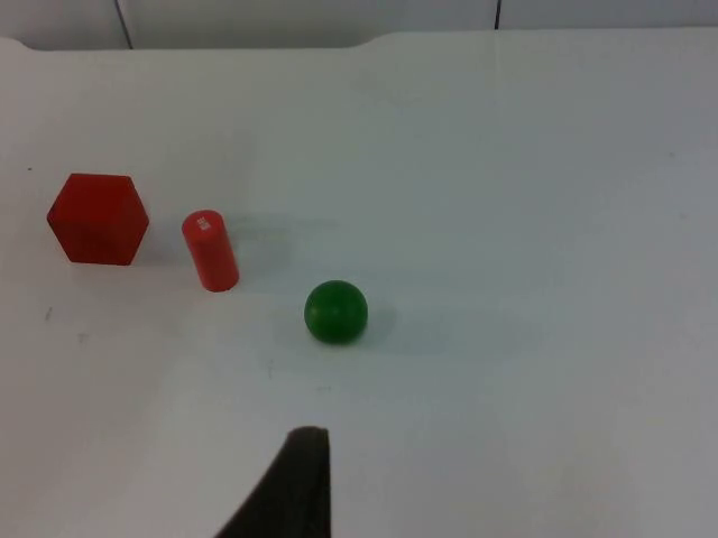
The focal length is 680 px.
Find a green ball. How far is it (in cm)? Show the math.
Pixel: (334, 308)
Edge pixels: (304, 312), (367, 312)
Size in pixels = 367 - 304 = 63 px
Real size ≈ 4.2 cm
Distance from the camera = focal length × real size / size in pixels = 680 × 4.2 / 63 = 45.3 cm
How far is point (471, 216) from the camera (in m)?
0.55
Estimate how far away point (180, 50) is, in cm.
73.0
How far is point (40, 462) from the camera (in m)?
0.43
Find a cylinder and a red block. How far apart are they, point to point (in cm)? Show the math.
Cylinder: at (203, 229), depth ≈ 46.9 cm
Red block: at (98, 221), depth ≈ 49.5 cm
Offset in the image plane ≈ 8.1 cm
Depth offset = 49.5 - 46.9 = 2.6 cm
Distance = √(offset in the image plane² + depth offset²) = √(8.1² + 2.6²) = 8.5 cm
